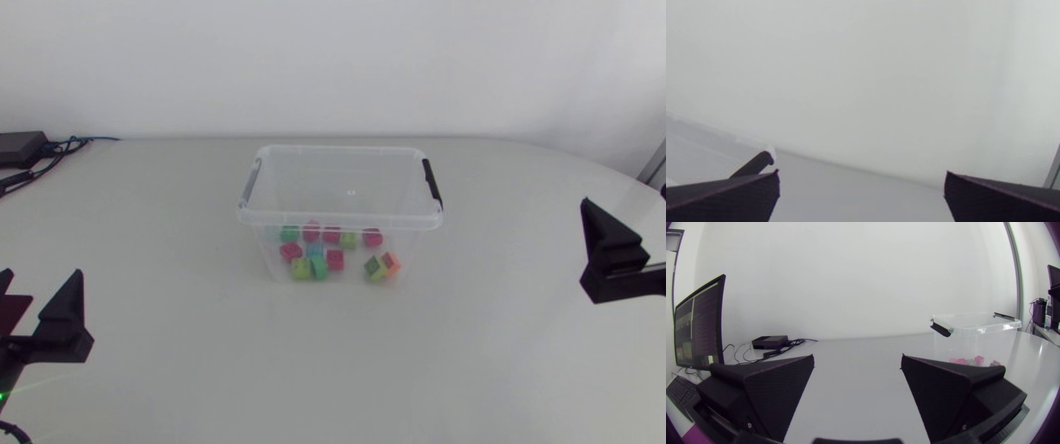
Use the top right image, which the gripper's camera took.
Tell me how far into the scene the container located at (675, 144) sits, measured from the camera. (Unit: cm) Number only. 39.5
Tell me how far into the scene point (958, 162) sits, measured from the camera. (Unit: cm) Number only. 81.1
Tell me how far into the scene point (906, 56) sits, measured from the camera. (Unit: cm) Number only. 75.0
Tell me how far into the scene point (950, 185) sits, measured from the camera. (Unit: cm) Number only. 9.7
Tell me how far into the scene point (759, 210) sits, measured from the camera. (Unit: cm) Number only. 8.2
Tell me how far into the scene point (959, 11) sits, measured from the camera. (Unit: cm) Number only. 71.7
